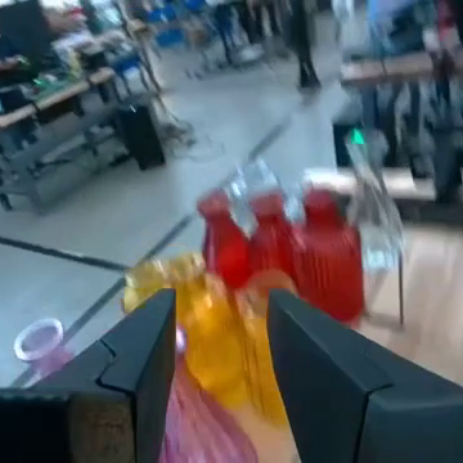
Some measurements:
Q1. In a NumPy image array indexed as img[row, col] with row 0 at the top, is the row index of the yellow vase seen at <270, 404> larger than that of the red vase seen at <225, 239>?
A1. yes

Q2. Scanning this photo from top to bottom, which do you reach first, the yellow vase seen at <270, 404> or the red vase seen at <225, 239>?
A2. the red vase

